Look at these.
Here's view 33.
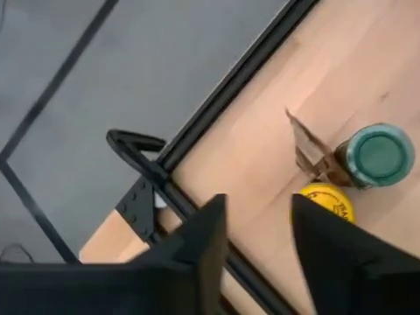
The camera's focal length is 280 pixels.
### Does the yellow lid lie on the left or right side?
right

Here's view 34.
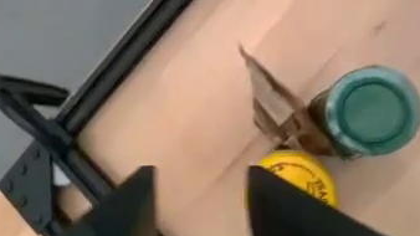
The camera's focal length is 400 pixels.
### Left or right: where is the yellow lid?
right

